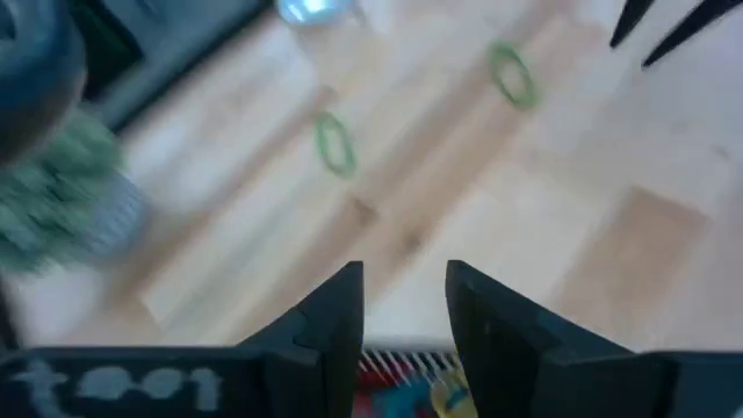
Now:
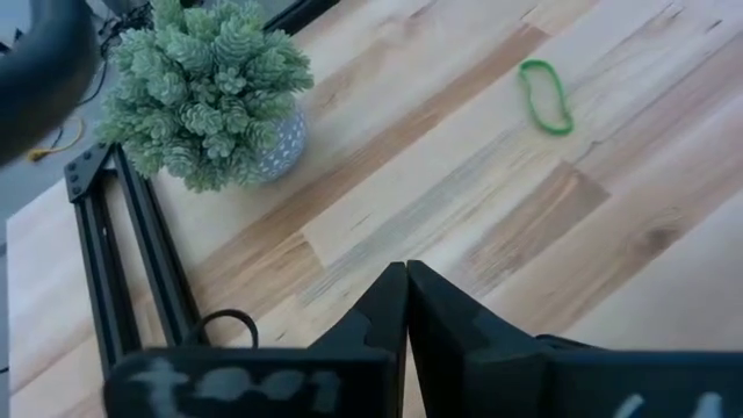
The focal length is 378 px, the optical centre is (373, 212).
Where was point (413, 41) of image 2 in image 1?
[238, 113]
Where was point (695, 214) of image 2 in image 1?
[437, 218]
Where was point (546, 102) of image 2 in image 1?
[335, 149]
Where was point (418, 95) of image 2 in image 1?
[240, 159]
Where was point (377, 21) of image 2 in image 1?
[211, 100]
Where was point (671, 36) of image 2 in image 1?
[422, 84]
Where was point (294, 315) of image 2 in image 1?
hidden
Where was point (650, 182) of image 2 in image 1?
[407, 199]
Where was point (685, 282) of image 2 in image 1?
[430, 274]
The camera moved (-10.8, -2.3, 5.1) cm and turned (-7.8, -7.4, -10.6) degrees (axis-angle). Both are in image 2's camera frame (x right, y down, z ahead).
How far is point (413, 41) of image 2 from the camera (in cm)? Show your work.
Same point in image 1: (238, 113)
Lens distortion: small
With the camera's turn undone = (238, 113) rotated by (7.8, 7.4, 10.6) degrees = (311, 41)
Parallax in x = 311 − 413 = -102 px
Pixels from centre = 311 − 373 = -62 px
Depth = (focal length × move right − pixels from centre × move ahead) ÷ parallax = (378 × (-10.8) − (-62) × 5.1) ÷ (-102) = (-4082.4 − (-316.2)) ÷ (-102) = -3766.2 ÷ (-102) = 36.9 cm
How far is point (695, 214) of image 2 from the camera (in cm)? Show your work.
Same point in image 1: (437, 218)
Lens distortion: small
With the camera's turn undone = (437, 218) rotated by (7.8, 7.4, 10.6) degrees = (491, 183)
Parallax in x = 491 − 695 = -204 px
Pixels from centre = 491 − 373 = 118 px
Depth = (focal length × move right − pixels from centre × move ahead) ÷ parallax = (378 × (-10.8) − 118 × 5.1) ÷ (-204) = (-4082.4 − 601.8) ÷ (-204) = -4684.2 ÷ (-204) = 23.0 cm
